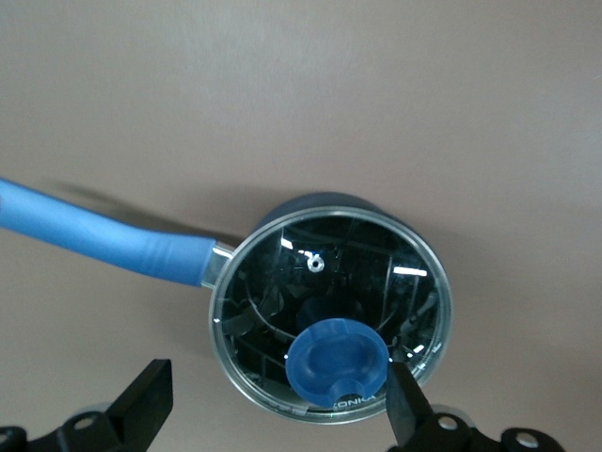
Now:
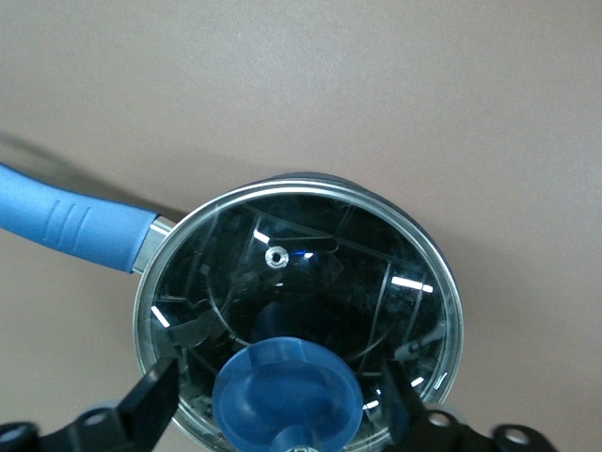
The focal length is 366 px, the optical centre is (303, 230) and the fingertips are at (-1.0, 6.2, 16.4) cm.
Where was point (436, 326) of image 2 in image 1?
[427, 298]
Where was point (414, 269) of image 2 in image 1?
[411, 260]
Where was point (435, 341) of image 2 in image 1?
[428, 311]
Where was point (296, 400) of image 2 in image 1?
[343, 361]
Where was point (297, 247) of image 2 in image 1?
[324, 251]
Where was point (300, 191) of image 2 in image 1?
[324, 212]
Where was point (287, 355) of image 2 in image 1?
[336, 330]
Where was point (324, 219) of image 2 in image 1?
[340, 230]
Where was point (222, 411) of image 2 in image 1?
[293, 374]
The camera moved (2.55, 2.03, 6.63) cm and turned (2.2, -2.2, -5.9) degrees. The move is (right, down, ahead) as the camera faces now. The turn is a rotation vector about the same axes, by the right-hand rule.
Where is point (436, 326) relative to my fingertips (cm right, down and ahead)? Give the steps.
In image 1: (427, 298)
Lens distortion: small
Without the rotation = (427, 298) rotated by (-2.2, 2.2, 5.9) degrees = (435, 327)
Shift in x = 435 - 436 = -1 px, too small to triangulate
Depth by eye: about 19.0 cm
Right of the camera = (x - centre x) * depth / focal length = (436 - 303) * 19.0 / 366 = 6.9 cm
Down from the camera = (y - centre y) * depth / focal length = (326 - 230) * 19.0 / 366 = 5.0 cm
From the fingertips = (right, down, depth) - fingertips = (6.9, 5.0, 19.0) - (-1.0, 6.2, 16.4) = (7.9, -1.2, 2.6) cm
If I closed now, would that point be between the fingertips? no
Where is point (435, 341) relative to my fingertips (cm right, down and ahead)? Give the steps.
In image 1: (428, 311)
Lens distortion: small
Without the rotation = (428, 311) rotated by (-2.2, 2.2, 5.9) degrees = (435, 341)
Shift in x = 435 - 435 = 0 px, too small to triangulate
Depth by eye: about 19.2 cm
Right of the camera = (x - centre x) * depth / focal length = (435 - 303) * 19.2 / 366 = 6.9 cm
Down from the camera = (y - centre y) * depth / focal length = (341 - 230) * 19.2 / 366 = 5.8 cm
From the fingertips = (right, down, depth) - fingertips = (6.9, 5.8, 19.2) - (-1.0, 6.2, 16.4) = (7.9, -0.4, 2.8) cm
If I closed now, would that point be between the fingertips? no
